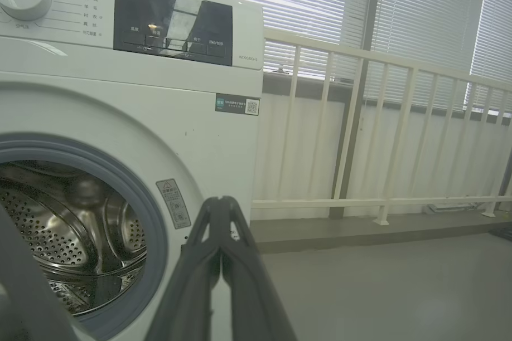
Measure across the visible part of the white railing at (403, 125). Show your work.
Actual span ≈ 76.1 cm
Edge pixels: (393, 205), (412, 59)
Span in the image = √((412 - 393)² + (205 - 59)²) = 147 px
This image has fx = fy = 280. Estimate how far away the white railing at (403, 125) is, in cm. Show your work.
Depth = focal length × actual span / span in the image = 280 × 76.1 / 147 = 145.0 cm
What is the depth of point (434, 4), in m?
1.516
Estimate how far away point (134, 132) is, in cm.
34.6
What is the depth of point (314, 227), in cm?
145.7
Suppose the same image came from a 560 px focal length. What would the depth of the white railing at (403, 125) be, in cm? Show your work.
Depth = focal length × actual span / span in the image = 560 × 76.1 / 147 = 289.9 cm
